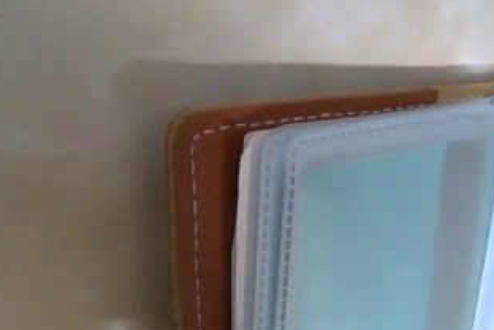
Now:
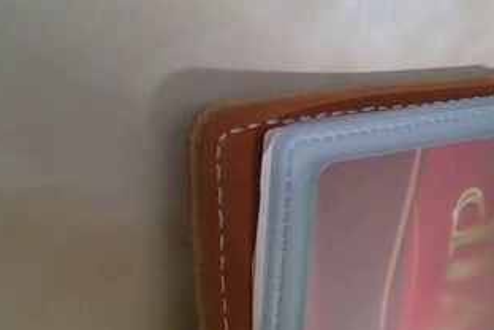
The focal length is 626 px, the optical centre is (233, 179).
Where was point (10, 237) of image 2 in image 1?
[28, 197]
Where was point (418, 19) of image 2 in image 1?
[370, 24]
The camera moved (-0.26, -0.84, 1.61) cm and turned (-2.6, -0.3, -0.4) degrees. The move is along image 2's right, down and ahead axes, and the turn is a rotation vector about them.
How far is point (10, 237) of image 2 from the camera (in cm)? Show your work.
Match in image 1: (28, 197)
Lens distortion: small
With the camera's turn undone = (28, 197) rotated by (2.6, 0.3, 0.4) degrees = (32, 167)
Shift in y = 167 - 237 = -70 px
Pixels from centre = 167 - 179 = -12 px
Depth = (focal length * move down - pixels from centre * move ahead) / shift = (626 * (-0.84) - (-12) * 1.61) / (-70) = (-525.84 - (-19.32)) / (-70) = -506.52 / (-70) = 7.2 cm
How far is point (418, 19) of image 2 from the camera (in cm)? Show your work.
Match in image 1: (370, 24)
Lens distortion: small
With the camera's turn undone = (370, 24) rotated by (2.6, 0.3, 0.4) degrees = (376, -6)
Shift in x = 376 - 418 = -42 px
Pixels from centre = 376 - 233 = 143 px
Depth = (focal length * move right - pixels from centre * move ahead) / shift = (626 * (-0.26) - 143 * 1.61) / (-42) = (-162.76 - 230.23) / (-42) = -392.99 / (-42) = 9.4 cm
